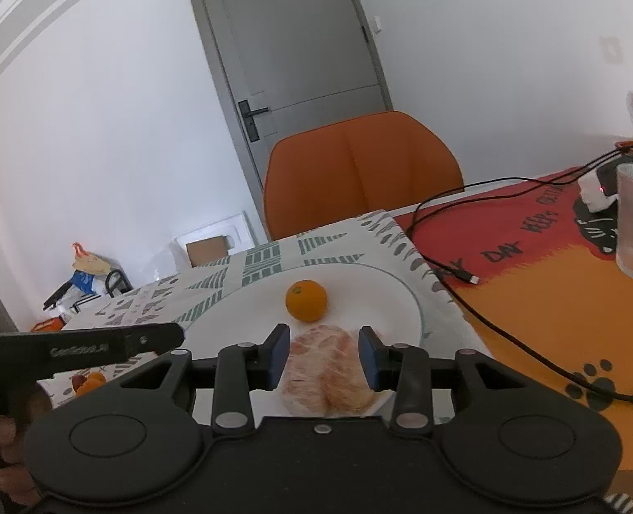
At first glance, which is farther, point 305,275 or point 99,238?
point 99,238

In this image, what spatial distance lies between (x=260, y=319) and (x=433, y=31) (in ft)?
3.659

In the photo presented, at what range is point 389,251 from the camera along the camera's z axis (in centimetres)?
34.4

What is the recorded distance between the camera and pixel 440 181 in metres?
0.657

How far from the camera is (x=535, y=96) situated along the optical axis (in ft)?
1.742

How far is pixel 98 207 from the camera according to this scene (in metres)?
1.547

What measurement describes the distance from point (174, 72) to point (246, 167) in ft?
2.312

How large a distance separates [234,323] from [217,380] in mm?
215

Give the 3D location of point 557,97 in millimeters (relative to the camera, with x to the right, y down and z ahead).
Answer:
(537, -360, 458)

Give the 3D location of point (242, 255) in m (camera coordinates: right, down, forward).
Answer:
(-0.120, -0.002, 0.490)

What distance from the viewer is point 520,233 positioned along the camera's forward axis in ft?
1.029

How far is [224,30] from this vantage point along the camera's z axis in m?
1.258

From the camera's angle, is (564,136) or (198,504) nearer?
(198,504)

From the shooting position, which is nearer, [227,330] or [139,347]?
[139,347]

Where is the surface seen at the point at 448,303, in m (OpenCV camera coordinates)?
(0.103, 0.037, 0.223)

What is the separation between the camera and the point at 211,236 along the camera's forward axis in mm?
1682

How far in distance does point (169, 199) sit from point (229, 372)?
5.778 ft

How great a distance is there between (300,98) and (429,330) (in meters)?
1.540

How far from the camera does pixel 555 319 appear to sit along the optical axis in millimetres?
188

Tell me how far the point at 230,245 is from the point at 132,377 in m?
1.703

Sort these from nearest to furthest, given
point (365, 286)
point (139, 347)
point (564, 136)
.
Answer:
point (139, 347)
point (365, 286)
point (564, 136)

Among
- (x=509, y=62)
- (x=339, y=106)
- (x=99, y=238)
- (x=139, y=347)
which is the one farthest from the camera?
(x=99, y=238)

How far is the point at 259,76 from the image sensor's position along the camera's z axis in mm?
1391
